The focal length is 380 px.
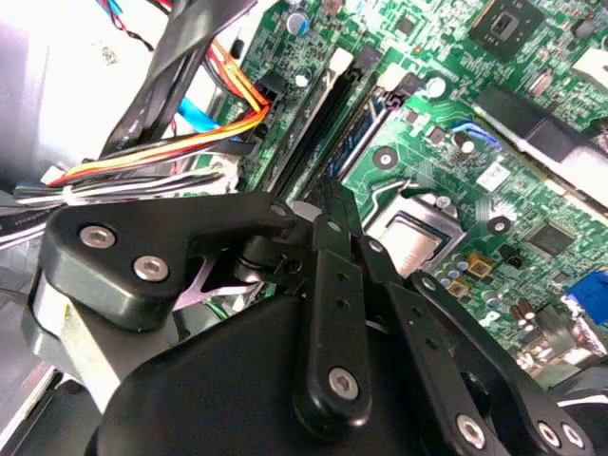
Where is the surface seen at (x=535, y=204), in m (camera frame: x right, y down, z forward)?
(0.120, -0.010, 0.193)

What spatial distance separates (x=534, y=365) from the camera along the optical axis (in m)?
0.249

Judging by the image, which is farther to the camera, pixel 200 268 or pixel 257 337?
pixel 200 268

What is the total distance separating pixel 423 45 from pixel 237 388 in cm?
15.1

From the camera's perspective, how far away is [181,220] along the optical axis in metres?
0.092

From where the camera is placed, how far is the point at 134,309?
0.069m

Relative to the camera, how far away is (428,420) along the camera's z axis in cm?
6.9

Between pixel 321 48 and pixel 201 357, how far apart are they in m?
0.137

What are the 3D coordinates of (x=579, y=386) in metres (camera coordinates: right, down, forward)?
(0.139, 0.081, 0.187)

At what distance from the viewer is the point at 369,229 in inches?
7.94

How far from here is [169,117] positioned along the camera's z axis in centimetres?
13.4

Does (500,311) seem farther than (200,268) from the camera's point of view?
Yes

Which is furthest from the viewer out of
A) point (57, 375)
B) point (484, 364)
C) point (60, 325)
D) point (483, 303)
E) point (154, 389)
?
point (483, 303)

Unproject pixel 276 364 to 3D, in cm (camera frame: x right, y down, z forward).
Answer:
(-0.5, 2.6, 7.1)

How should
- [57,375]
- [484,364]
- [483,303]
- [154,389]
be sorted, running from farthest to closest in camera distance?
[483,303]
[57,375]
[484,364]
[154,389]

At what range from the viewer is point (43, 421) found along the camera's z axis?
219mm

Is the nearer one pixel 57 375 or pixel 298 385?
pixel 298 385

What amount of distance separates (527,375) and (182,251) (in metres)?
0.093

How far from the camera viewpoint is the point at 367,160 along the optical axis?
18.5 centimetres

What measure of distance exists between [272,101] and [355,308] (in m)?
0.096

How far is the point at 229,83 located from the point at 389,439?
11.5 cm

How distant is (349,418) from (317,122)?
0.135 metres

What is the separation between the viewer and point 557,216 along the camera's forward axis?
196mm
